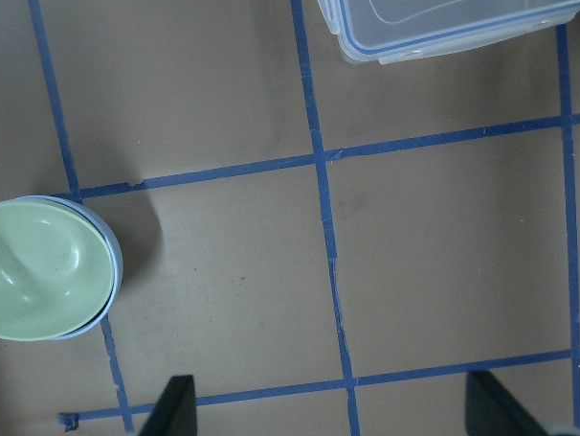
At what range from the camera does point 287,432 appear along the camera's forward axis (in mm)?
477

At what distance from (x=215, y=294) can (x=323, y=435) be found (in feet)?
0.63

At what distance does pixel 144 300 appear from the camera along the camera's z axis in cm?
45.9

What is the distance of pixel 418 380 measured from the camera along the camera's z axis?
46.1 centimetres

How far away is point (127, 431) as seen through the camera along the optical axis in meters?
0.48

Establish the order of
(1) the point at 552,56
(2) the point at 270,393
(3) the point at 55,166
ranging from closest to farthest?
(1) the point at 552,56 < (3) the point at 55,166 < (2) the point at 270,393

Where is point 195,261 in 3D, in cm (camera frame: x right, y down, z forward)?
(-9.5, 4.3, 44.9)

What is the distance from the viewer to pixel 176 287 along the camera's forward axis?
45.5 centimetres

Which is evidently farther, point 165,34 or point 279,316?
point 279,316

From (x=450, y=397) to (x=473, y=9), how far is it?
1.250 feet

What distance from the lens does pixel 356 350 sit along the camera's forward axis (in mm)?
458

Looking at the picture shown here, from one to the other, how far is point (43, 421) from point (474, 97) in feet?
1.83

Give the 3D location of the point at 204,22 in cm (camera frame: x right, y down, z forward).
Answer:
(-7.9, -17.9, 41.1)

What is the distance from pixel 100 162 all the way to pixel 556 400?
20.73 inches

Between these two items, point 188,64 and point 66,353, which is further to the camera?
point 66,353

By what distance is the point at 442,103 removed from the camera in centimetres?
41.5

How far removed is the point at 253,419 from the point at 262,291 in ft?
0.47

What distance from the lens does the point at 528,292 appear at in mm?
441

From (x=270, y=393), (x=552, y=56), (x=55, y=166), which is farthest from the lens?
(x=270, y=393)

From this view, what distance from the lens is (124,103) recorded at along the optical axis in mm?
425

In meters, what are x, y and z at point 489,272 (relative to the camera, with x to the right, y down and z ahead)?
(0.198, 0.054, 0.438)

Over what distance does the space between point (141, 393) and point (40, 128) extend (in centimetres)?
28.9
